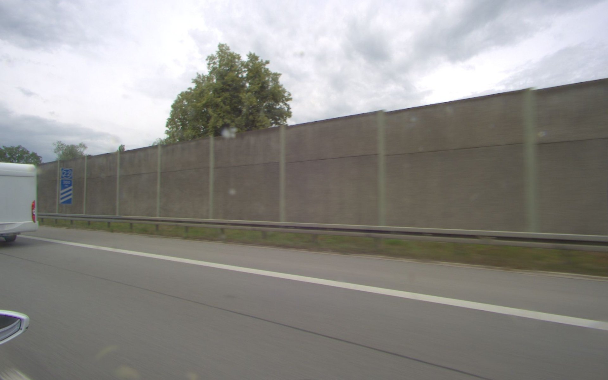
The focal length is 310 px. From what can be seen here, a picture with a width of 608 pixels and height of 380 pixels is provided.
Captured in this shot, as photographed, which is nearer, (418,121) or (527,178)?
(527,178)

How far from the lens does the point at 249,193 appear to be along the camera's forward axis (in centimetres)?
1312

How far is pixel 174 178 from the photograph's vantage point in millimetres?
15801

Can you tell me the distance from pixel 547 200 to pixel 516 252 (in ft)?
5.32

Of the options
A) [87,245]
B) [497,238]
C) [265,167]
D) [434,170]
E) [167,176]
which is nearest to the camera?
[497,238]

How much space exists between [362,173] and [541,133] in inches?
194

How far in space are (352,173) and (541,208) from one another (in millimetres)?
5319

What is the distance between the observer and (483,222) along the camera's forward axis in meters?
8.65

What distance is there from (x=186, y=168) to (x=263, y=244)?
7351 mm

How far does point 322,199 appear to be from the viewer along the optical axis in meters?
11.3

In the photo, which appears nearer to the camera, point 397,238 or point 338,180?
point 397,238

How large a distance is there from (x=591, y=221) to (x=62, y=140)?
61414mm

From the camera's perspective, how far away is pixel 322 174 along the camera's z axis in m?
11.3

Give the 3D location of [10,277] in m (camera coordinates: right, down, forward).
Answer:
(-5.52, 1.49, 5.85)

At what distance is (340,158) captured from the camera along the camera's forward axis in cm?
1098

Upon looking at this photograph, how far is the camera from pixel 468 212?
8.84 m

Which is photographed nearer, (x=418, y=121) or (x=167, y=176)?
(x=418, y=121)

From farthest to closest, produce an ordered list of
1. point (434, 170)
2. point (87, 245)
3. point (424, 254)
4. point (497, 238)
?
point (87, 245), point (434, 170), point (424, 254), point (497, 238)

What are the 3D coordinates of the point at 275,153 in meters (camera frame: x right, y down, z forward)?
(-1.15, -1.64, 12.49)

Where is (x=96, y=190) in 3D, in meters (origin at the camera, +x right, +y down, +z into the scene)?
(-13.36, -0.34, 20.01)

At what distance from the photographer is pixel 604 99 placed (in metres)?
7.46

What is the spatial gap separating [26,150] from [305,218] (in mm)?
93000

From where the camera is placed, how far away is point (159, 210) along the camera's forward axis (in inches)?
642
